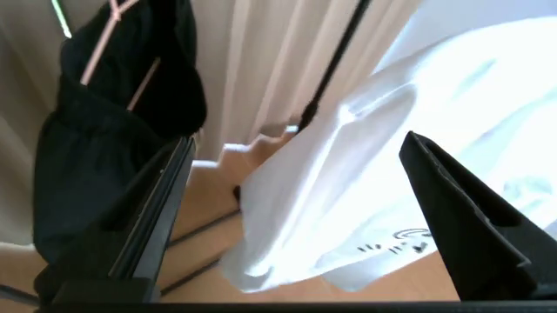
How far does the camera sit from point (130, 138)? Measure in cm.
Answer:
~34.5 centimetres
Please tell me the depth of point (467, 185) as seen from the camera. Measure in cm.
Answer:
~12.6 centimetres
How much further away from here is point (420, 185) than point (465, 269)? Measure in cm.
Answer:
~3.1 centimetres
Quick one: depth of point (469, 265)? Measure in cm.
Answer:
~11.0 centimetres
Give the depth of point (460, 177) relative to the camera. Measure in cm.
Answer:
~12.6 centimetres
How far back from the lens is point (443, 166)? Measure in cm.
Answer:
~13.1 centimetres
